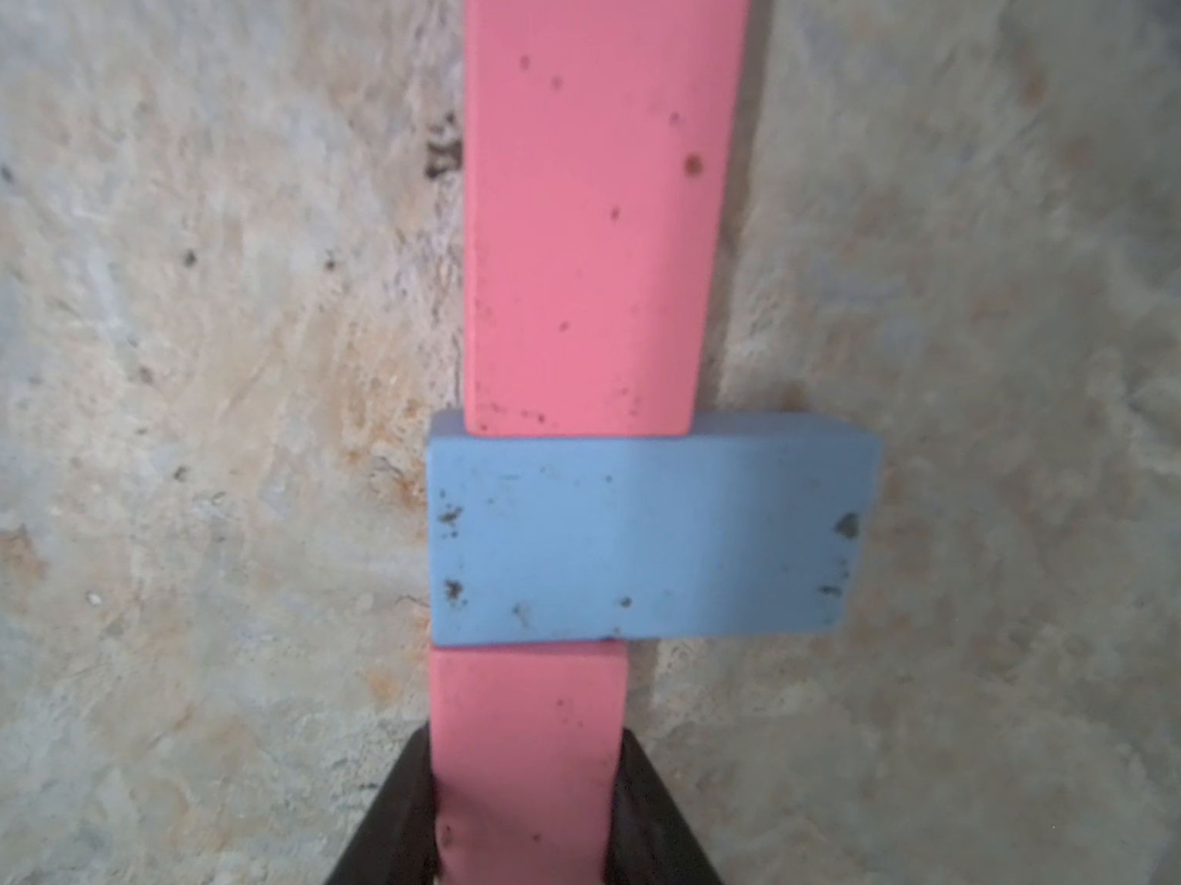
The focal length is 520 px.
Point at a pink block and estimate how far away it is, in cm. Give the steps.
Location: (525, 727)
Edge pixels: (432, 770), (618, 765)
Span in the image = √((618 - 432)² + (770 - 765)²) = 186 px
Actual span ≈ 2.8 cm
Depth = focal length × actual span / span in the image = 520 × 2.8 / 186 = 7.8 cm
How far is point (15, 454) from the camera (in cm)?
7.6
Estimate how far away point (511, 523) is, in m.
0.067
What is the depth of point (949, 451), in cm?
8.8
